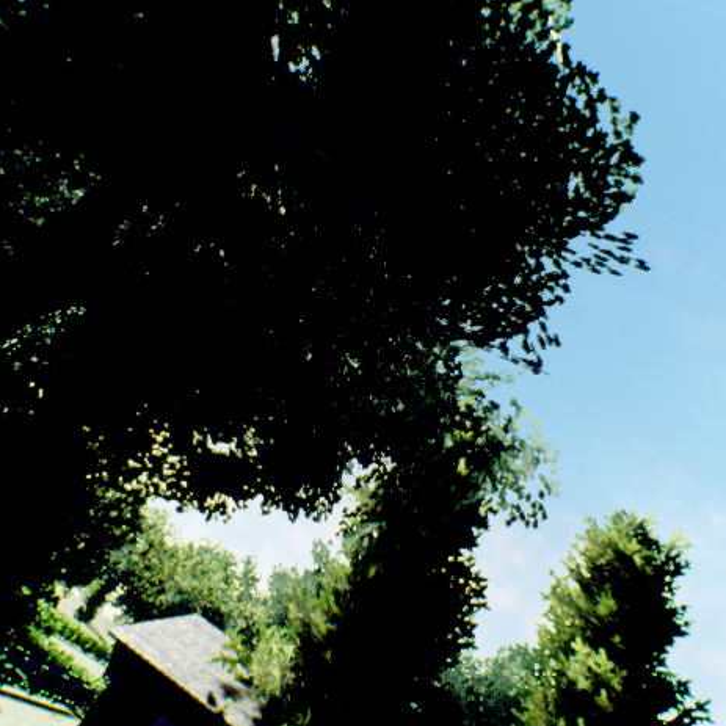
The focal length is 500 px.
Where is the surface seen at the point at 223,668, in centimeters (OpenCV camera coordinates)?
(-507, 1095, 1890)

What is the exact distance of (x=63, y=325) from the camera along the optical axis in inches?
280

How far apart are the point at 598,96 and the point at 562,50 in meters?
1.58

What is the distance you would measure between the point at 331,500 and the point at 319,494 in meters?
0.56

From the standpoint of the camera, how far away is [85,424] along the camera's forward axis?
715 centimetres

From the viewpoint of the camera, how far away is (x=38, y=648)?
35.8m

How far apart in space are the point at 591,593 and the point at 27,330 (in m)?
33.8

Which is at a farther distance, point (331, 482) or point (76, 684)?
point (76, 684)

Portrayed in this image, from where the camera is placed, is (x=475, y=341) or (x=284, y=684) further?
(x=284, y=684)

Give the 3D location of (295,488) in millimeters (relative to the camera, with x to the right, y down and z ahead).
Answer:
(-2726, 4947, 20467)

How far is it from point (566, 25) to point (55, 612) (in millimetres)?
85362

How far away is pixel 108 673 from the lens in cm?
6117

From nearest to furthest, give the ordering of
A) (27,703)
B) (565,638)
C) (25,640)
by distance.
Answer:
(27,703) → (565,638) → (25,640)

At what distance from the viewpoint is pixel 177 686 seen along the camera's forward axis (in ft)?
52.6

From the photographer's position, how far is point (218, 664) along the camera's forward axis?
62.6 feet

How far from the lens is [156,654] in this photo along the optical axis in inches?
667

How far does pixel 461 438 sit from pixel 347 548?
8428mm

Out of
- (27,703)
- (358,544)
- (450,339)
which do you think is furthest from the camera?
(27,703)

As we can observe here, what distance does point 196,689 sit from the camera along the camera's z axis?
16.2 m

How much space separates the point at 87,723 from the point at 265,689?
18.7 feet

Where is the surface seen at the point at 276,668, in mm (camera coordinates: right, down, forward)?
(-2984, 10392, 17993)

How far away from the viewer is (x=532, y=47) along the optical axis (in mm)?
15690
